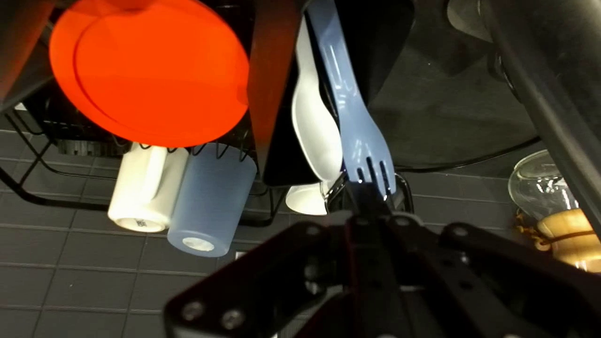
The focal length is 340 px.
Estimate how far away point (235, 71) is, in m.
0.30
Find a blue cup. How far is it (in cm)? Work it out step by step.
Location: (218, 179)
Edge pixels: (191, 253), (229, 146)
Apparent span = sqrt((229 - 191)^2 + (253 - 146)^2) = 114 px
Real span ≈ 13.2 cm
Depth = focal length * real span / apparent span = 340 * 13.2 / 114 = 39.4 cm
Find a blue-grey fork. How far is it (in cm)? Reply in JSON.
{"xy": [366, 153], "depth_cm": 19.1}
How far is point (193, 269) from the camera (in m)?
0.45
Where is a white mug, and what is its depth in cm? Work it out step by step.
Location: (151, 170)
Edge pixels: (117, 178), (177, 194)
Apparent span = sqrt((177 - 117)^2 + (194 - 178)^2) = 62 px
Real span ≈ 6.9 cm
Depth = focal length * real span / apparent span = 340 * 6.9 / 62 = 37.8 cm
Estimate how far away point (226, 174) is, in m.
0.41
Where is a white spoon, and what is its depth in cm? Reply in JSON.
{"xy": [316, 129], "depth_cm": 19.8}
